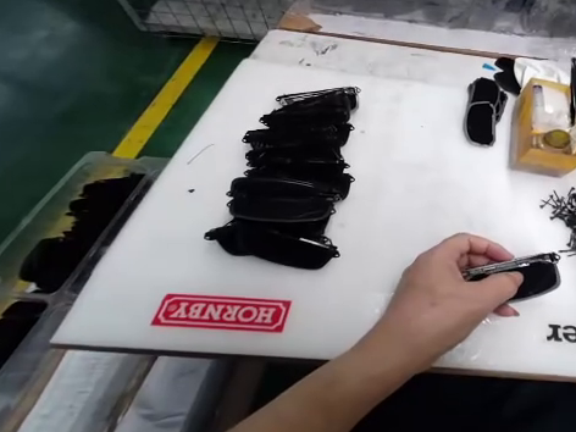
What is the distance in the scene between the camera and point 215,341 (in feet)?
1.020

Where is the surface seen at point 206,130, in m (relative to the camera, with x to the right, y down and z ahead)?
(-0.074, -0.111, 0.406)

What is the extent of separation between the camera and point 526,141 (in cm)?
29.1

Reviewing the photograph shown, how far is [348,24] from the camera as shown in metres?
0.470

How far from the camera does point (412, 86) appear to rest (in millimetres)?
395

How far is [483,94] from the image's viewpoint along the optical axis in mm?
363

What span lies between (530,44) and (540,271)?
415 mm

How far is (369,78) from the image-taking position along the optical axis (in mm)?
412

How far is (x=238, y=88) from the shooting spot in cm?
43.3

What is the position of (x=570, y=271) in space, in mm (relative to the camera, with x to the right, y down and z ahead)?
(226, 67, 269)

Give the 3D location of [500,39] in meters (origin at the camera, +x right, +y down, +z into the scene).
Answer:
(0.270, -0.316, 0.416)

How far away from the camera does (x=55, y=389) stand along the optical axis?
0.795 meters

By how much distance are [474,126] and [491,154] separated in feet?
0.152

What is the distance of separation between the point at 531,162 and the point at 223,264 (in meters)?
0.279

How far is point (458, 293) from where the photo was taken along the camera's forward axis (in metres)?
0.228
